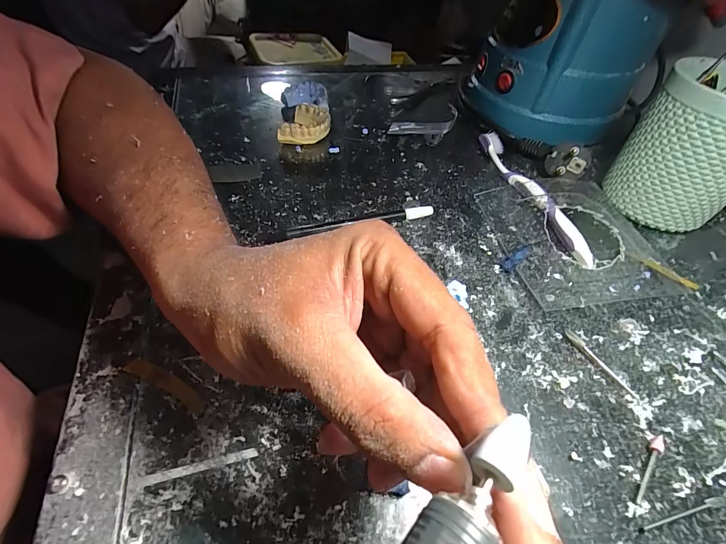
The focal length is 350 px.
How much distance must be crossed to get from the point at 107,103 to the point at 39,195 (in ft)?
0.23

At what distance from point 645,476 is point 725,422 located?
0.07 metres

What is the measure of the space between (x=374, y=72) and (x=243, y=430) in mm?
451

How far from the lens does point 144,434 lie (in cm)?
17.6

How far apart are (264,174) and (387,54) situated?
2.106 feet

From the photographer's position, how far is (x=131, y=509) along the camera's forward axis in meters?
0.16

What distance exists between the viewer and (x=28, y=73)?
20.1cm

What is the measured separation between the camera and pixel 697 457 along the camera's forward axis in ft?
0.62

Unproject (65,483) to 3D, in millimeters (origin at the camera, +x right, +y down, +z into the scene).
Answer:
(-133, 95, 158)

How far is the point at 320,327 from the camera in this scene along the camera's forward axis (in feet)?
0.35

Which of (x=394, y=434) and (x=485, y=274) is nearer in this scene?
(x=394, y=434)

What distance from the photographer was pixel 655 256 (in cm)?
28.7

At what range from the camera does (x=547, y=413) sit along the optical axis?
7.83 inches

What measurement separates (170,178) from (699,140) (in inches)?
13.80

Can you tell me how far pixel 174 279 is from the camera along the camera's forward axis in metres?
0.15

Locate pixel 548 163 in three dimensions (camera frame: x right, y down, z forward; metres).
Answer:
(0.177, -0.104, 0.339)

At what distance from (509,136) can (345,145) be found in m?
0.17

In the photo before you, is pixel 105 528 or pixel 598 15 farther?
pixel 598 15

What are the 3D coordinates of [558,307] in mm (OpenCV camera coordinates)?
(136, 25, 246)

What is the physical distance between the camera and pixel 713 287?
269 millimetres

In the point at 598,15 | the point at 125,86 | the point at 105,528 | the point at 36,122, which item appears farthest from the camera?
the point at 598,15

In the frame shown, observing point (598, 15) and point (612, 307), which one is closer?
point (612, 307)

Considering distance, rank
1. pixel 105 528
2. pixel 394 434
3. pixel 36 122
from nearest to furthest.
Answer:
1. pixel 394 434
2. pixel 105 528
3. pixel 36 122
